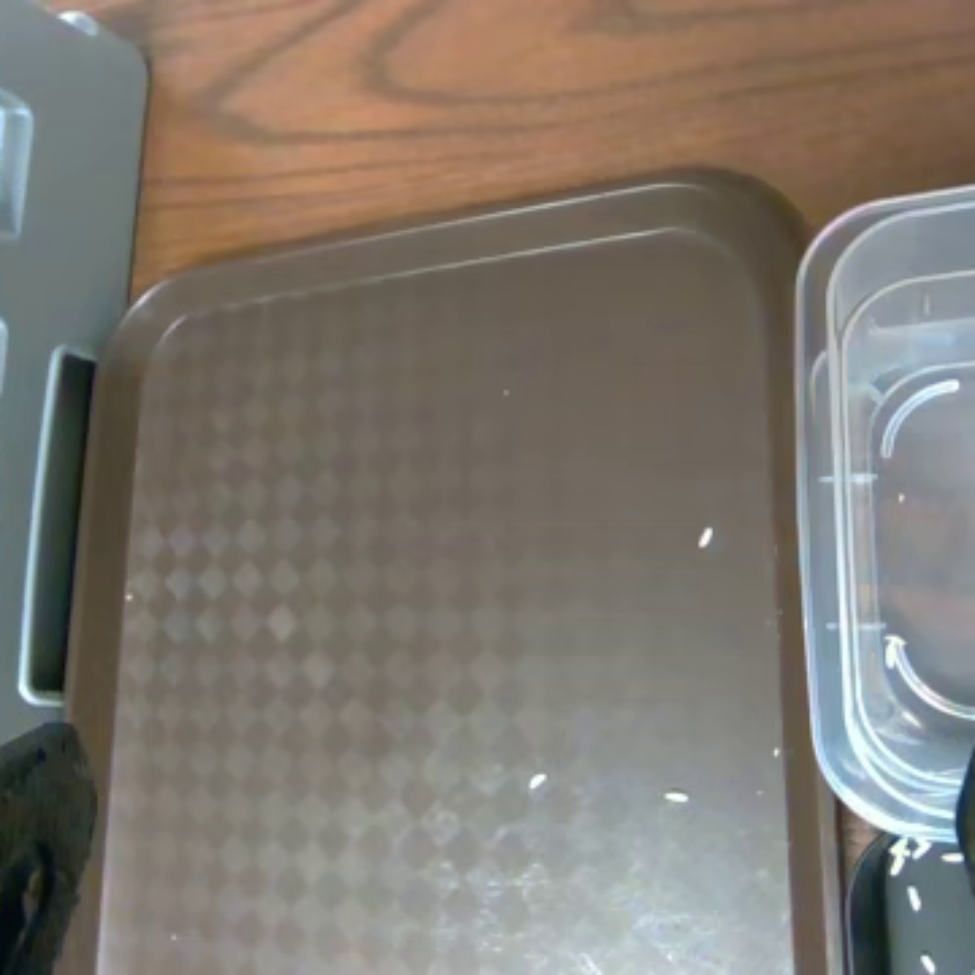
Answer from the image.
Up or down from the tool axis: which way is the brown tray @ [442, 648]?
down
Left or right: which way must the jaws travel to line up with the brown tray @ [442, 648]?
left
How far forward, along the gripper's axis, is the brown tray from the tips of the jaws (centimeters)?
19.4
